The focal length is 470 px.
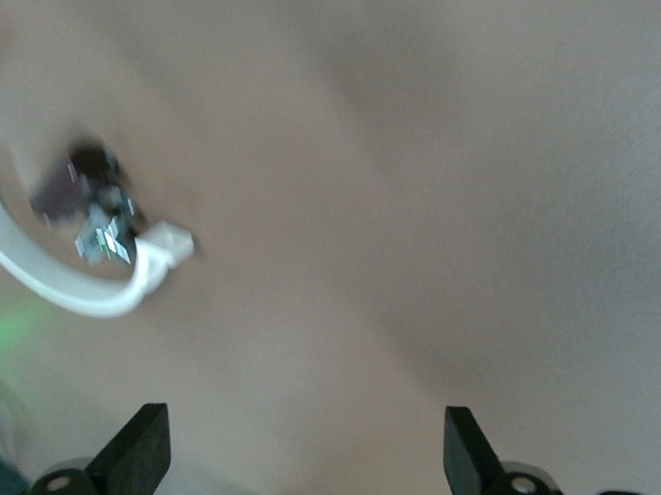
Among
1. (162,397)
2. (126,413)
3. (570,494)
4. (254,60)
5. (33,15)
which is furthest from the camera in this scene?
(126,413)

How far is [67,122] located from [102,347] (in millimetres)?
212

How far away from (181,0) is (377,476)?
0.37m

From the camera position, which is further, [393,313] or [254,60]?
[393,313]

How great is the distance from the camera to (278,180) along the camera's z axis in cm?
26.1

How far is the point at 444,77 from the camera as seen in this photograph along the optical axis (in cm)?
20.5

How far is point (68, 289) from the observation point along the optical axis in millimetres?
365

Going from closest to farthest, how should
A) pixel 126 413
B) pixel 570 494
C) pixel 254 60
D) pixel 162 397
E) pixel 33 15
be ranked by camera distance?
pixel 254 60 → pixel 33 15 → pixel 570 494 → pixel 162 397 → pixel 126 413

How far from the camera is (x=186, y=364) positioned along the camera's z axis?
0.39 metres

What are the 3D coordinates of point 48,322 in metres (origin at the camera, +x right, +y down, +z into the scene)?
(-0.255, 0.068, 0.422)

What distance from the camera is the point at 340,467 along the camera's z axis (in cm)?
39.8

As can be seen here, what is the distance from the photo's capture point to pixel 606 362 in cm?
25.5

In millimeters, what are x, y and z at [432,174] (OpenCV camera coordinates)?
(50, -36, 230)

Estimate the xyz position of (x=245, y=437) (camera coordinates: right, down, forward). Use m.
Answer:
(-0.076, 0.172, 0.419)

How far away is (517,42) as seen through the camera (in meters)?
0.19

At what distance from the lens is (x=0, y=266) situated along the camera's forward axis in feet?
1.31

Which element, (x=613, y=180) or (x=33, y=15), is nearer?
(x=613, y=180)

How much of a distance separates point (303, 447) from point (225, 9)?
1.101 ft

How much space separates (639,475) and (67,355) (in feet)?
1.56

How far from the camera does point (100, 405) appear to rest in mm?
475

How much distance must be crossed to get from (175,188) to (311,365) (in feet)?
0.50

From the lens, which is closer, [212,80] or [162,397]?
[212,80]

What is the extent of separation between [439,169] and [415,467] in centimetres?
25.1
